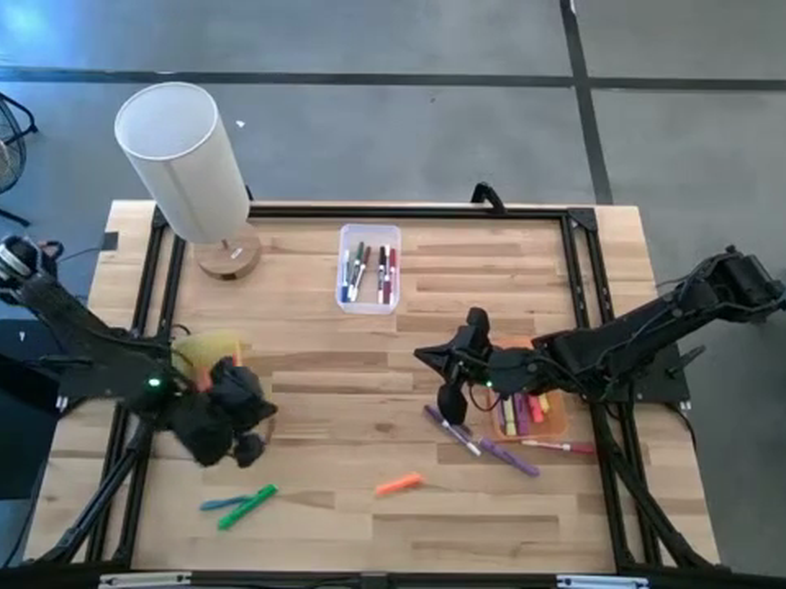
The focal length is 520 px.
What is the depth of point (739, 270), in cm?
69.3
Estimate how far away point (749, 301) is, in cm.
68.4
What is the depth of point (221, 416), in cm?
79.0
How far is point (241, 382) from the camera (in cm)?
78.6
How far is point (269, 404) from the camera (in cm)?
88.3
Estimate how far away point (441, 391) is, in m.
0.780
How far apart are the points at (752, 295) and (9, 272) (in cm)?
99.1
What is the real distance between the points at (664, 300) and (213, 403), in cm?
65.1
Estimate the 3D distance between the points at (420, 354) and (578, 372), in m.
0.245
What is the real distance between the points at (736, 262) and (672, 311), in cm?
12.0
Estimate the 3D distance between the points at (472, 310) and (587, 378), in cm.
20.4
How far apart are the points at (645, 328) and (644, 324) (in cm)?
0.5
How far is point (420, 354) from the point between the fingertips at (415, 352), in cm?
1.5
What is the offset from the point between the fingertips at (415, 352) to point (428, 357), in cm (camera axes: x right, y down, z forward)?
1.9, 0.5, -2.5
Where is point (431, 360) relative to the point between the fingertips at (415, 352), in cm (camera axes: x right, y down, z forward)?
2.3, 1.0, -3.3
